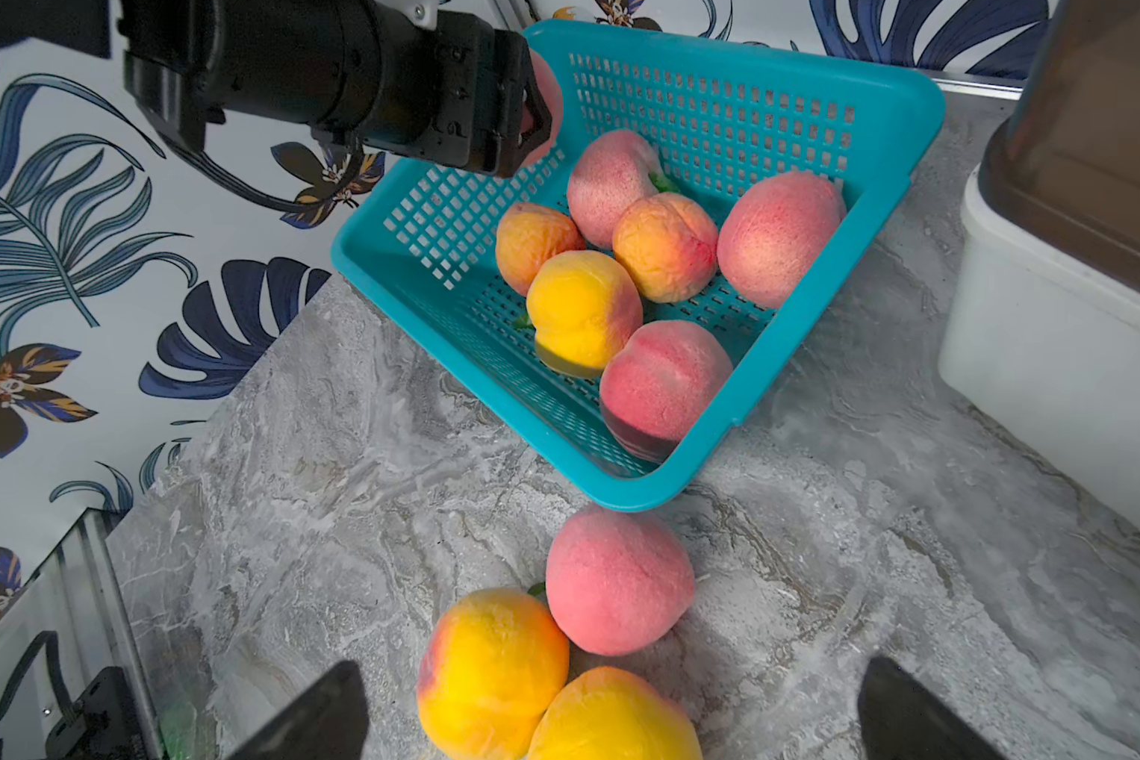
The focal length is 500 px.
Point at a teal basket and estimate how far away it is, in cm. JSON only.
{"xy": [741, 112], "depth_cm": 33.9}
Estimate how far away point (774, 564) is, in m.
0.283
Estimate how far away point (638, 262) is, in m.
0.333
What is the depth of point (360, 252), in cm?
39.7
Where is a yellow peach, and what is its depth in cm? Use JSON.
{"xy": [498, 653], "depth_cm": 24.7}
